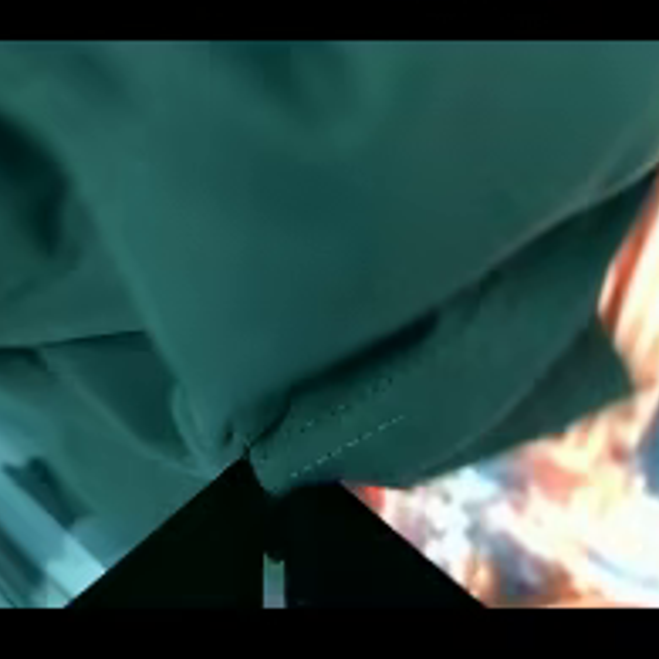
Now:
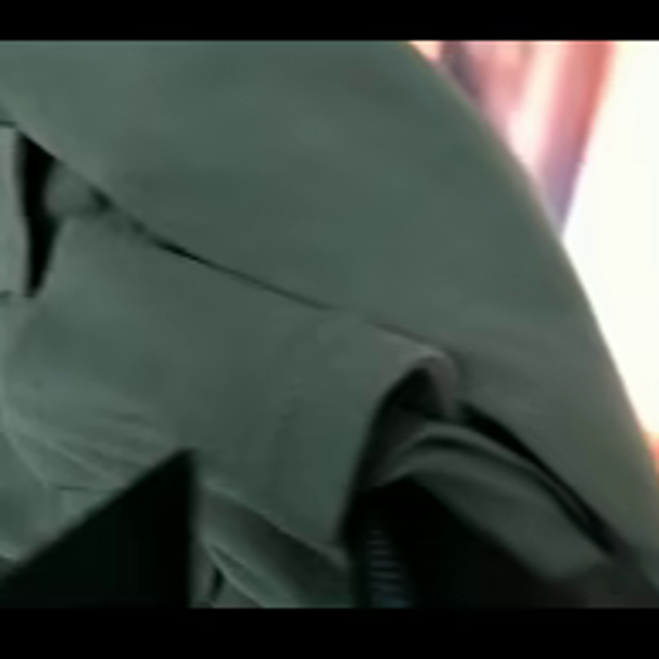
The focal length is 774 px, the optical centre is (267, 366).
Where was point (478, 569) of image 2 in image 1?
on the gripper
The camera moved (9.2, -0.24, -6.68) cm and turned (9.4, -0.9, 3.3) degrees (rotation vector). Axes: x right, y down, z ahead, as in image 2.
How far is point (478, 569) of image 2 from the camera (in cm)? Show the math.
Same point in image 1: it moves with the camera, so can't triangulate
Depth by eye ≈ 13.2 cm
